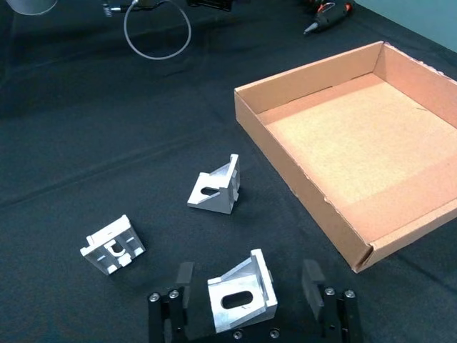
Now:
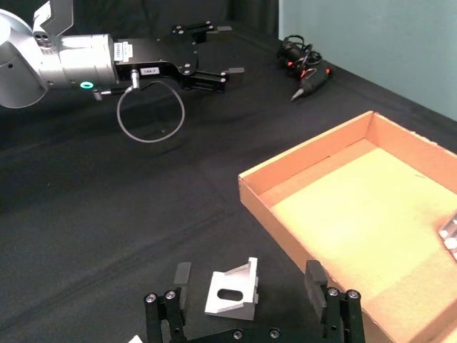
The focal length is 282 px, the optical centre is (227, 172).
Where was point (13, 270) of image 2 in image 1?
[24, 161]
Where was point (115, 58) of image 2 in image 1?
out of view
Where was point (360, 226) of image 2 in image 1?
[349, 148]
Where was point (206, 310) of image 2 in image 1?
[189, 202]
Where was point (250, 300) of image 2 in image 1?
[227, 188]
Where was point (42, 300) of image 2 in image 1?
[47, 185]
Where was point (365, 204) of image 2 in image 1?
[359, 130]
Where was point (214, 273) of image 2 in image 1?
[201, 174]
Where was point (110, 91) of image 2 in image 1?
[119, 8]
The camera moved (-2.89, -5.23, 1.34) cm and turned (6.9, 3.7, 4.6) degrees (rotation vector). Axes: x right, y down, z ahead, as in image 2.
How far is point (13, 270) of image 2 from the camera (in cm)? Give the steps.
In image 1: (24, 161)
Lens distortion: small
Corrected for the turn = (24, 161) rotated by (-6.9, -3.7, -4.6) degrees = (-5, 213)
Disparity in y = 213 - 270 = -57 px
Pixels from centre = 213 - 172 = 41 px
Depth = (focal length * move down - pixels from centre * move ahead) / disparity = (282 * (-5.23) - 41 * 1.34) / (-57) = (-1474.86 - 54.94) / (-57) = -1529.8 / (-57) = 26.8 cm
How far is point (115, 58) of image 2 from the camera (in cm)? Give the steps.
In image 1: out of view, so can't triangulate
Estimated depth ≈ 31.2 cm
